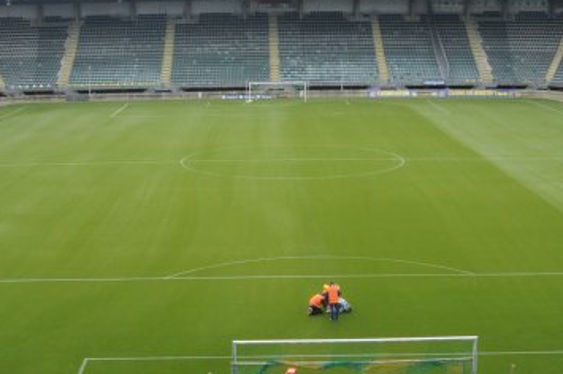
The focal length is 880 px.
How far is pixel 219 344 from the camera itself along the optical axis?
19.8 m

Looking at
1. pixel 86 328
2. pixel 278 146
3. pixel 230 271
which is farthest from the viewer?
pixel 278 146

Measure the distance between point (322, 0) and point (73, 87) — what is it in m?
23.1

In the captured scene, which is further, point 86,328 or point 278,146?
point 278,146

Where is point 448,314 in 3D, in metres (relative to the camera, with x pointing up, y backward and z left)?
(-3.10, -21.47, -4.03)

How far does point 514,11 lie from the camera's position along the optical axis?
256 ft

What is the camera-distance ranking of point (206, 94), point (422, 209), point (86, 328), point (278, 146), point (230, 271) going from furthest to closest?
point (206, 94) > point (278, 146) > point (422, 209) > point (230, 271) > point (86, 328)

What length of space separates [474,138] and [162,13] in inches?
1512

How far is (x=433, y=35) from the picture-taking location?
7577cm

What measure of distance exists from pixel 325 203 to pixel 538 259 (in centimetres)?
899

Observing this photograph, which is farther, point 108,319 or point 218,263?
point 218,263

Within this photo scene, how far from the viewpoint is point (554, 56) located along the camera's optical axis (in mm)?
72672

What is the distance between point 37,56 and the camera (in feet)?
237

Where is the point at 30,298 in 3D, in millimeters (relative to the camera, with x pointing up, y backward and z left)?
(-2931, -22779, 6573)

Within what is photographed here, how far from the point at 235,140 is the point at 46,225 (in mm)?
18092

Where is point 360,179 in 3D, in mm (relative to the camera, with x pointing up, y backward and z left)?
(284, -36797, -3274)

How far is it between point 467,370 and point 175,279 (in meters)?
9.07

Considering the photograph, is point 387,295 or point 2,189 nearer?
point 387,295

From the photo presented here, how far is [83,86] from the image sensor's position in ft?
225

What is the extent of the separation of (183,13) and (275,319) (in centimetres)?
5947

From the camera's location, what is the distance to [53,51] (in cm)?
7297

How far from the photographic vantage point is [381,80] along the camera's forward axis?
2759 inches

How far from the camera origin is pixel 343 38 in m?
75.1
